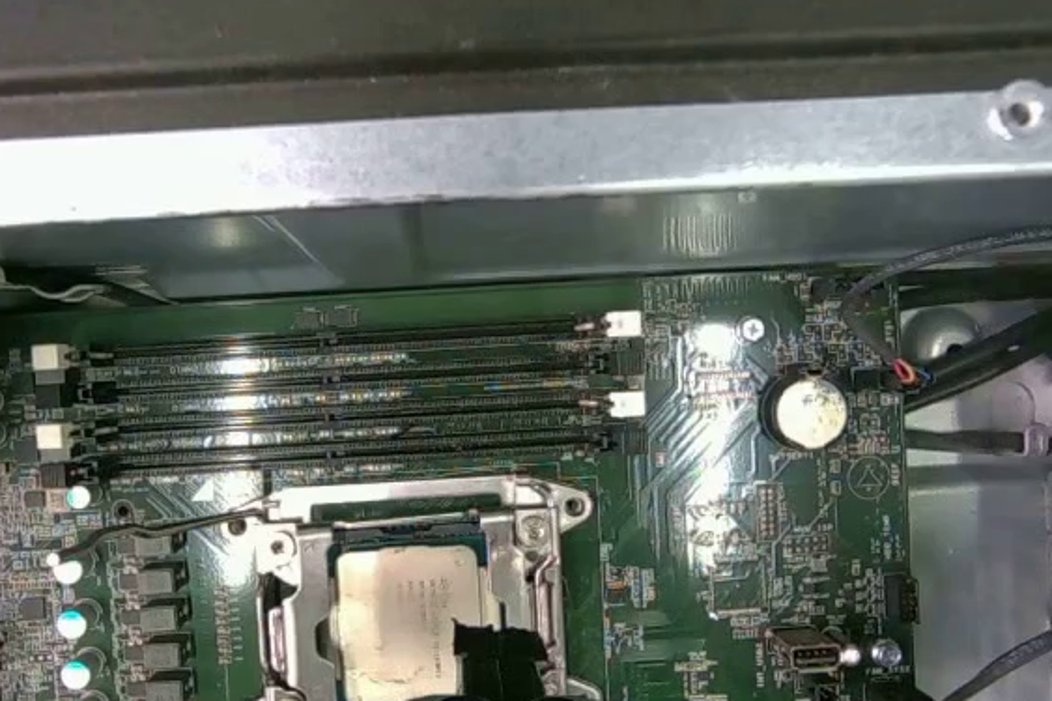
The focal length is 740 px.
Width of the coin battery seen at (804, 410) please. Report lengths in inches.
0.9 in.
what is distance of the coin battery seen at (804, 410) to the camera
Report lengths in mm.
206 mm.
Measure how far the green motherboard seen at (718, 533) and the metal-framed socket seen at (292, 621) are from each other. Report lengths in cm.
12.3 cm.
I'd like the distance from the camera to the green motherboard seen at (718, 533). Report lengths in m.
0.212 m.
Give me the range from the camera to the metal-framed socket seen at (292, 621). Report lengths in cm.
20.3 cm.
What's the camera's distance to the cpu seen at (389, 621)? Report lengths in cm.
20.2 cm.
